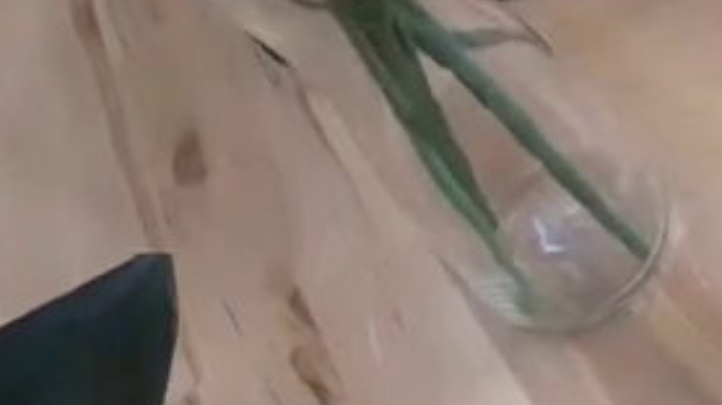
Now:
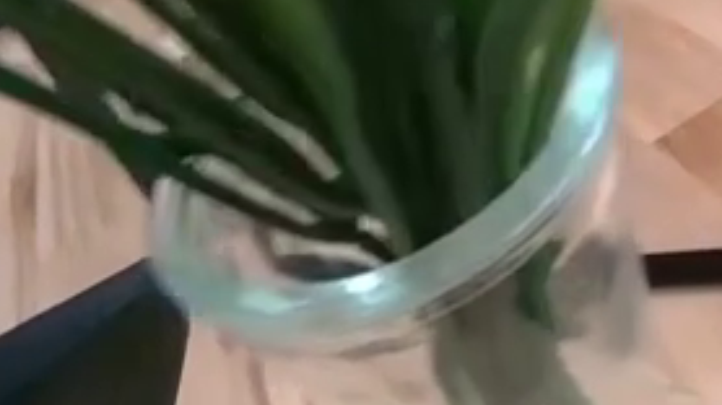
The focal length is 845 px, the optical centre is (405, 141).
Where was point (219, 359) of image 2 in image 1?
[274, 98]
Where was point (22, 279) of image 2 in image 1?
[103, 85]
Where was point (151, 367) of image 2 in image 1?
on the gripper
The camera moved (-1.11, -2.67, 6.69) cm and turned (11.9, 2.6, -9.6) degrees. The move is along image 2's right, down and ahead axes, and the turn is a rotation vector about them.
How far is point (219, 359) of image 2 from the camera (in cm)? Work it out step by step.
Same point in image 1: (274, 98)
Lens distortion: small
Corrected for the turn = (274, 98) rotated by (-11.9, -2.6, 9.6) degrees = (228, 249)
Disparity in y = 249 - 359 = -110 px
Pixels from centre = 249 - 141 = 108 px
Depth = (focal length × move down - pixels from centre × move ahead) / disparity = (845 × (-2.67) - 108 × 6.69) / (-110) = (-2256.15 - 722.52) / (-110) = -2978.67 / (-110) = 27.1 cm
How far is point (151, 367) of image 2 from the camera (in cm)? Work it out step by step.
Same point in image 1: it moves with the camera, so can't triangulate
Depth ≈ 9.3 cm
